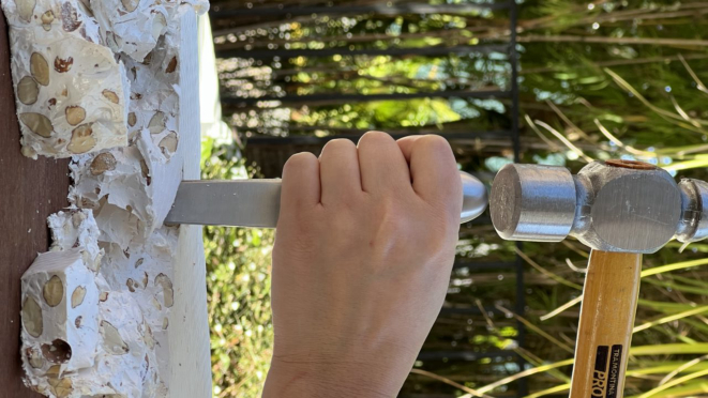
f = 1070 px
dist the metal chisel at 268,203 to the hammer head at 588,205 (inches):
5.8
the metal chisel z-depth (inches):
17.9
distance from camera to the hammer head (inches):
19.2
Euclidean distance pixel 328,272 to pixel 47,316 (inches):
4.4
pixel 47,316 camera range (inches):
15.8
pixel 86,285 camera range (inches):
16.3
distance pixel 86,285 to pixel 101,96 (inches):
2.9
